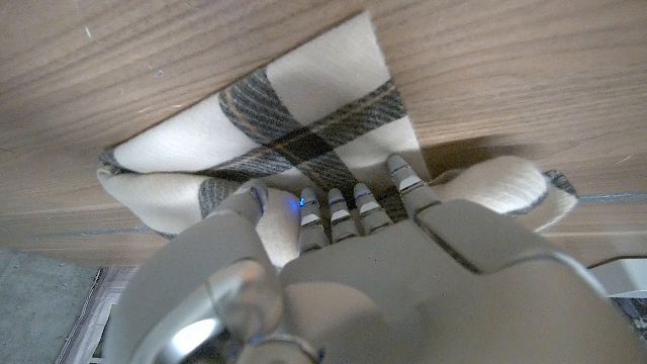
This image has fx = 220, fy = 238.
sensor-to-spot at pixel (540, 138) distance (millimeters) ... 164
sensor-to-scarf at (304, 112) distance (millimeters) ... 143
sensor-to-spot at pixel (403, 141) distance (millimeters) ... 150
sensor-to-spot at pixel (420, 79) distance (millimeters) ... 131
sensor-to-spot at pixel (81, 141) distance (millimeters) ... 193
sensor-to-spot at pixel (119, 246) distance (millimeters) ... 488
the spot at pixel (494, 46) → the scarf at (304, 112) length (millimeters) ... 105
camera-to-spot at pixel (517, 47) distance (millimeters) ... 114
